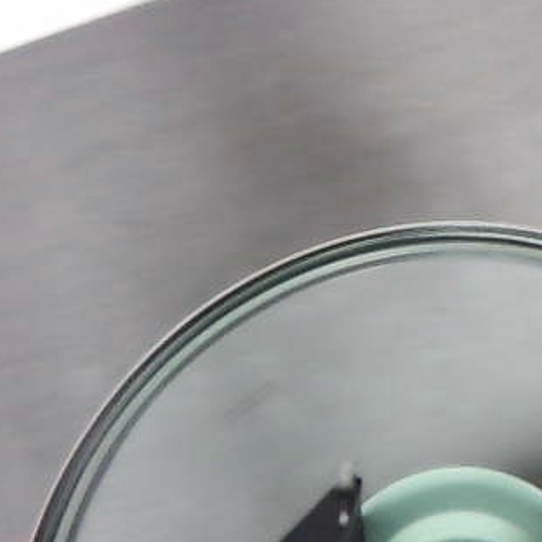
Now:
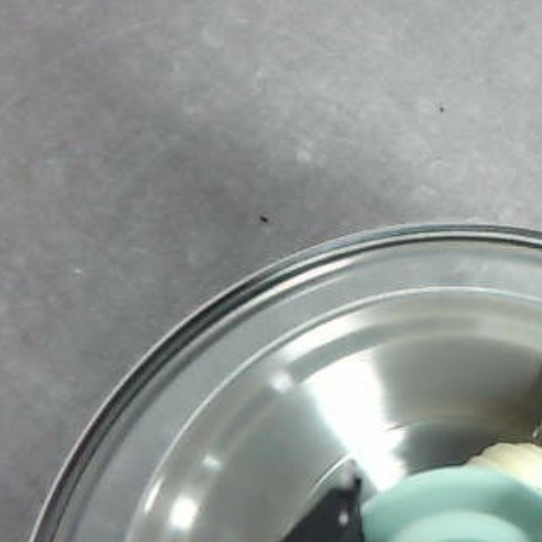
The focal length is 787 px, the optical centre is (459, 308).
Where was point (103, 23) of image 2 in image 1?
out of view
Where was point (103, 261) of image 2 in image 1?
out of view
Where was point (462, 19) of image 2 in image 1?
out of view
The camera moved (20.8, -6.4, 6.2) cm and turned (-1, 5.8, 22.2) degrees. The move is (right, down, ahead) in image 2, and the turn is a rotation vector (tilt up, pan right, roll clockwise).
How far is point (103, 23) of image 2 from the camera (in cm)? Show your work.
Match in image 1: out of view, so can't triangulate
Depth by eye ≈ 40.9 cm
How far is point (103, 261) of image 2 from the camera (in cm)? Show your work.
Match in image 1: out of view, so can't triangulate
Depth by eye ≈ 36.6 cm
